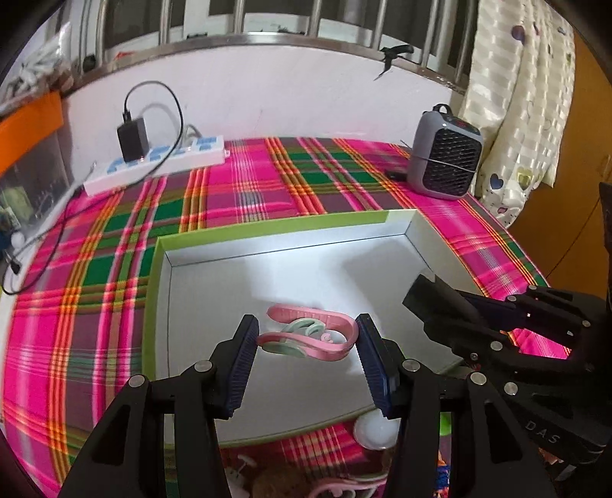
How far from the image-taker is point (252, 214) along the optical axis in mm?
242

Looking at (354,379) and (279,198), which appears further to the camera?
(279,198)

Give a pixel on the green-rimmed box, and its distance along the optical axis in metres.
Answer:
(268, 229), 0.188 metres

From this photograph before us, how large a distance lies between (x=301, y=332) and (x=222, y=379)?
51mm

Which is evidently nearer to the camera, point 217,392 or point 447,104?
point 217,392

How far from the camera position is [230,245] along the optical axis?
188 mm

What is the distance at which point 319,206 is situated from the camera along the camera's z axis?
0.266 meters

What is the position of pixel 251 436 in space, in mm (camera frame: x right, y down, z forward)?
(-32, 103, 107)

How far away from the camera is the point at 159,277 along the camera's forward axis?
149 mm

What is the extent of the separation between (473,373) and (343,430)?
3.51 inches

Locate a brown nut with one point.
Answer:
(275,481)

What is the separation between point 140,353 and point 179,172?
27.0 cm

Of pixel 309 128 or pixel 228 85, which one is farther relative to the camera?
pixel 309 128

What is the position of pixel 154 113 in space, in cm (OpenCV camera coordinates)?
(-28.2, -27.3, 30.7)

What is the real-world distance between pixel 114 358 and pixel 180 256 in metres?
0.103

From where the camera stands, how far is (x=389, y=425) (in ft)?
0.339

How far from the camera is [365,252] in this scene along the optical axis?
0.714 feet

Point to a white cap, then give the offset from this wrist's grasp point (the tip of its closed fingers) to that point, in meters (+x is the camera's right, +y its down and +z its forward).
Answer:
(377,433), offset (0.040, 0.061, -0.030)

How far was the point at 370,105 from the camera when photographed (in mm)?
422

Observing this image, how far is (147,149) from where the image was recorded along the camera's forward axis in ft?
0.965
